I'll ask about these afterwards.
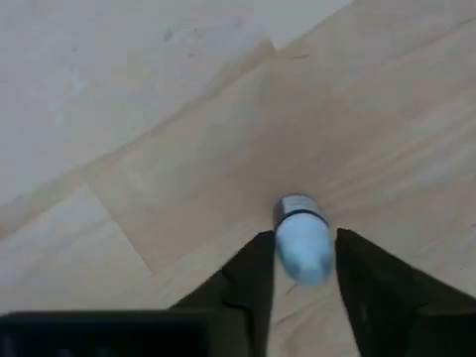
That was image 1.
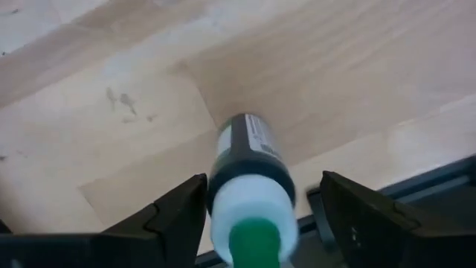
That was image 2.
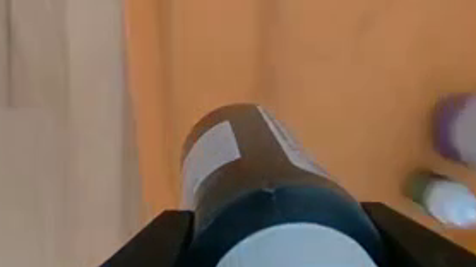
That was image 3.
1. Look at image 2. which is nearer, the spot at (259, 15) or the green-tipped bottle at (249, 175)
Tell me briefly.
The green-tipped bottle at (249, 175), I think.
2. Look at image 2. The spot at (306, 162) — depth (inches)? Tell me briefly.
About 6.8 inches from the camera.
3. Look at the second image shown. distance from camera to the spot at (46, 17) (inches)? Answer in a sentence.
The camera is 5.8 inches from the spot at (46, 17).
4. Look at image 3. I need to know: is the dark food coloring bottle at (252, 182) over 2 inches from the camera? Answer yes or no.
yes
